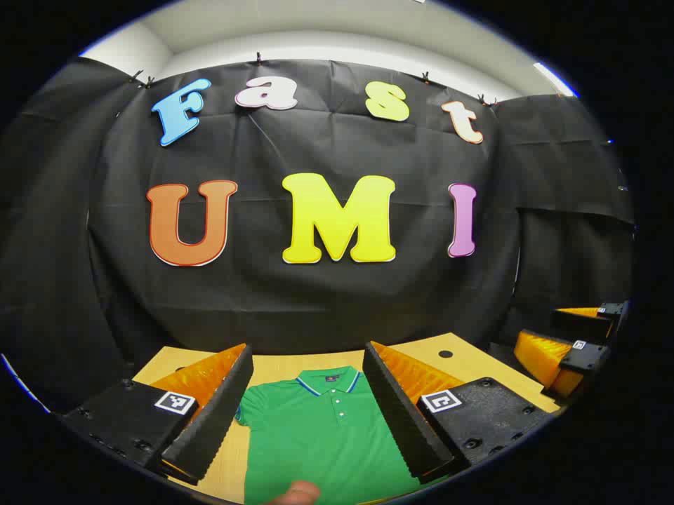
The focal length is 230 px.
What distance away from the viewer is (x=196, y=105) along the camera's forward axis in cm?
53.0

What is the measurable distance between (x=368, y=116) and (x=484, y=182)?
568 millimetres

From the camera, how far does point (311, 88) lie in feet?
2.132

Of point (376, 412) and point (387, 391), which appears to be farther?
point (376, 412)

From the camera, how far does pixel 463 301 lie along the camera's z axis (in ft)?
2.445

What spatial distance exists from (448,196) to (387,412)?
32.25 inches

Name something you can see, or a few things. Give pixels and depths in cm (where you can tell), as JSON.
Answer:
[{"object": "light wooden table", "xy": [425, 351], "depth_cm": 64.9}, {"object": "pale ceiling strip", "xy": [314, 28]}]

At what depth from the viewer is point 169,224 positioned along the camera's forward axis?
556mm

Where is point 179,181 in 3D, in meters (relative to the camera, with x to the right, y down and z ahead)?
(-0.501, -0.269, 0.561)

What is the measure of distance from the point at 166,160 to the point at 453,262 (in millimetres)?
1085

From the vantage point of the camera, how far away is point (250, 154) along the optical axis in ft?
2.033

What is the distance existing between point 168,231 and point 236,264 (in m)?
0.261

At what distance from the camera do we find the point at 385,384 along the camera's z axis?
9.8 centimetres

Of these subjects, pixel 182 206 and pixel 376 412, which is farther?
pixel 182 206

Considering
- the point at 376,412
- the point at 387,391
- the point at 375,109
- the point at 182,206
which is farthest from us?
the point at 375,109

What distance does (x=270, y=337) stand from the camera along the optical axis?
0.635m

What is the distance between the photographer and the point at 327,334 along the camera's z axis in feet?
2.190

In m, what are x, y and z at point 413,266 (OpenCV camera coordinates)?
(0.254, 0.052, 0.706)
